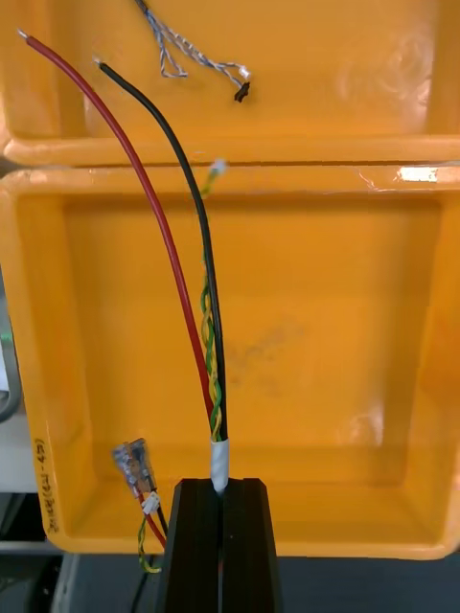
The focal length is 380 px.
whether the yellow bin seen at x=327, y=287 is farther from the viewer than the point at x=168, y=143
yes

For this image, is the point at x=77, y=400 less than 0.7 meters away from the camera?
yes

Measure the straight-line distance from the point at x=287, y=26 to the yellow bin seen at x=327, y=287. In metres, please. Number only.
0.195

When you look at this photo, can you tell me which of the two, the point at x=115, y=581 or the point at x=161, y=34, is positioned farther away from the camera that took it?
point at x=115, y=581

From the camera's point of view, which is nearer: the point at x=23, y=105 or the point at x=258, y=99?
point at x=23, y=105

